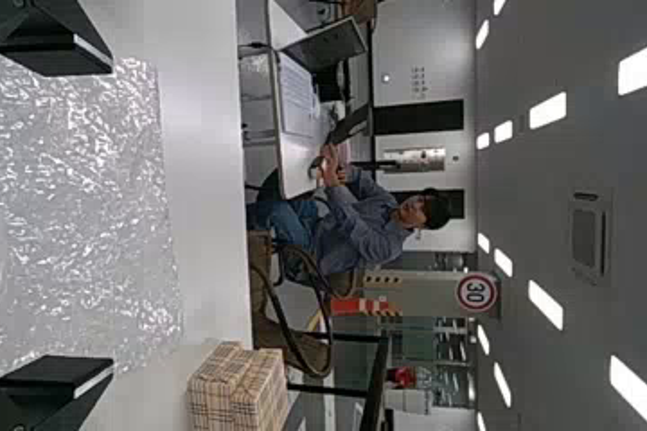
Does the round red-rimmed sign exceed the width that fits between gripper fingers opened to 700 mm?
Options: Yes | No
No
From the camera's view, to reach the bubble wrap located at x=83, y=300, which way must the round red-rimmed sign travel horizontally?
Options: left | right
left
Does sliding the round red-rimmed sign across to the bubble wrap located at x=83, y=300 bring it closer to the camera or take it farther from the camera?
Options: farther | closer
closer
